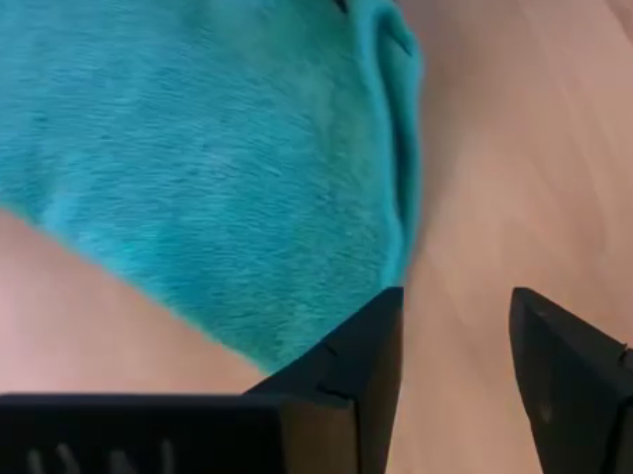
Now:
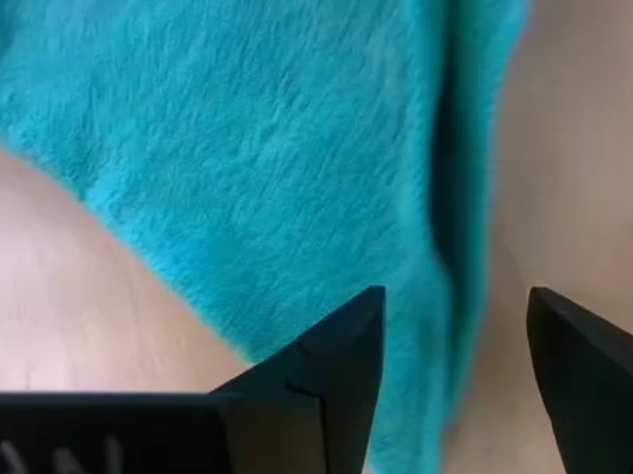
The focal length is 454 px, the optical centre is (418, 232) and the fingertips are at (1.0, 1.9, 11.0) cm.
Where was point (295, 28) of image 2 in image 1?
[230, 68]
